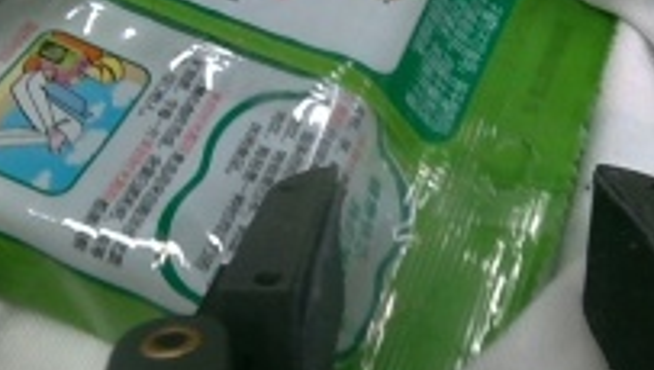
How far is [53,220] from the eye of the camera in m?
0.105

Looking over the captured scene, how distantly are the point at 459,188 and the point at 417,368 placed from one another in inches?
1.30

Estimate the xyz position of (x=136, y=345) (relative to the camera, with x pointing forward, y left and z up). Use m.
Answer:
(0.069, 0.018, -0.015)

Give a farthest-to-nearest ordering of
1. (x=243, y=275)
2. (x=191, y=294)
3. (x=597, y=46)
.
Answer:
(x=597, y=46) > (x=191, y=294) > (x=243, y=275)

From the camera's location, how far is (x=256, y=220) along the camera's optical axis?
0.084m

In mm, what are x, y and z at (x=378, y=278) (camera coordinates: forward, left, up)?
(119, -9, -16)

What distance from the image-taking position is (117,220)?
0.348ft

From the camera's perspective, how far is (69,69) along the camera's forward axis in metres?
0.116

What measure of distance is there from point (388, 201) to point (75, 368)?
0.058 m

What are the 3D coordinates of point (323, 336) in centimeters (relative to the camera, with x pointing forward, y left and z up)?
(8.3, 0.0, -1.8)

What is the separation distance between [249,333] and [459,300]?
55 mm

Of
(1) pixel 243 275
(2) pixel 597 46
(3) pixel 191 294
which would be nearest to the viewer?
(1) pixel 243 275

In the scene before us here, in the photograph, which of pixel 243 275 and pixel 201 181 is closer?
pixel 243 275

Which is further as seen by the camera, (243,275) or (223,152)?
(223,152)

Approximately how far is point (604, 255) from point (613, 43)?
63 mm

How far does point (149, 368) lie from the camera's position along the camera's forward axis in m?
0.066

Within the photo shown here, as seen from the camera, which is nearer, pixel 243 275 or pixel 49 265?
pixel 243 275

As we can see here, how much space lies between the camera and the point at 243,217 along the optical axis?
109mm

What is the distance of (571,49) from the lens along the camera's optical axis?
0.436 feet

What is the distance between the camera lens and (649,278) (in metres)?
0.074

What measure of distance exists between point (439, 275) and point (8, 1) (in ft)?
0.278

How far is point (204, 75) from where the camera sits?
119mm

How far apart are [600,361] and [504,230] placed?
30 millimetres
